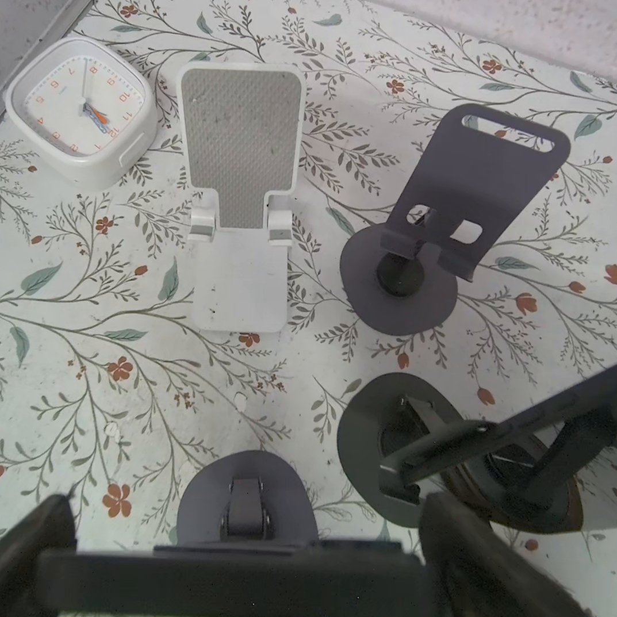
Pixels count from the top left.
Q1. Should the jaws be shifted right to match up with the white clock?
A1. no

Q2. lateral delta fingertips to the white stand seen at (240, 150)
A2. 0.010 m left, more or less.

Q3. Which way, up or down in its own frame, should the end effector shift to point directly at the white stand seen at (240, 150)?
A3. Move the gripper up.

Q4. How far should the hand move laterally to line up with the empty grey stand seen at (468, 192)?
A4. Maybe 0.110 m right.

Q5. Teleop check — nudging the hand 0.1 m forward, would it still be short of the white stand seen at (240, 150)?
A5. yes

